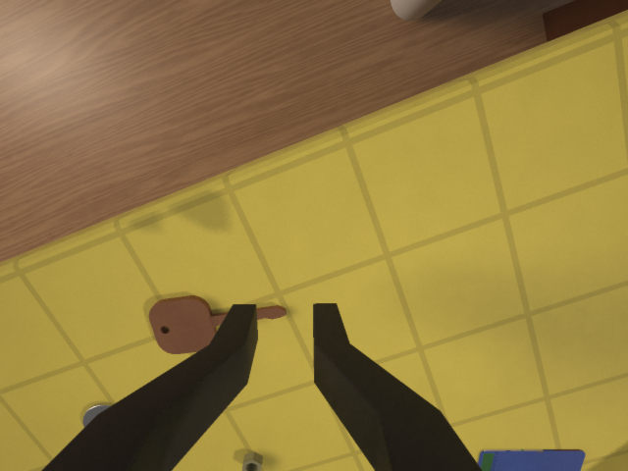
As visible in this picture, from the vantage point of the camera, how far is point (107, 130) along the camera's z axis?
865 millimetres

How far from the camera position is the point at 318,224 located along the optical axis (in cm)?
15.1

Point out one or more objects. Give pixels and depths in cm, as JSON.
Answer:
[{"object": "nut", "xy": [252, 462], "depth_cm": 18.7}, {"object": "key", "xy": [192, 323], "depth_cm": 16.3}]

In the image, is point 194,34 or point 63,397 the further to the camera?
point 194,34

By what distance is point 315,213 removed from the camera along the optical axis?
0.150m

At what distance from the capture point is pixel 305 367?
174 mm

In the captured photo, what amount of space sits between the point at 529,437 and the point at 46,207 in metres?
1.085

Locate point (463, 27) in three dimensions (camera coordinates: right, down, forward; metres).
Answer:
(0.320, -0.444, 0.794)

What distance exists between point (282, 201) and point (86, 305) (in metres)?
0.099

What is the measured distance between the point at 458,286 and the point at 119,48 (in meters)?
0.917

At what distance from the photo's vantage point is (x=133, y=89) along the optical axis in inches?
32.89

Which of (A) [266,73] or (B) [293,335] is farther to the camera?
(A) [266,73]

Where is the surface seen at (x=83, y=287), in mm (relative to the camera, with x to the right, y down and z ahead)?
(-100, 22, 161)

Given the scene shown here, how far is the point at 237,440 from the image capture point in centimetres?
18.9

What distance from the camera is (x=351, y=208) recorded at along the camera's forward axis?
0.149 meters

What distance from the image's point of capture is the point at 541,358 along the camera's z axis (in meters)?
0.172

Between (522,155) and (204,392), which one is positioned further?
(522,155)

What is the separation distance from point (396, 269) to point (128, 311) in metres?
0.120
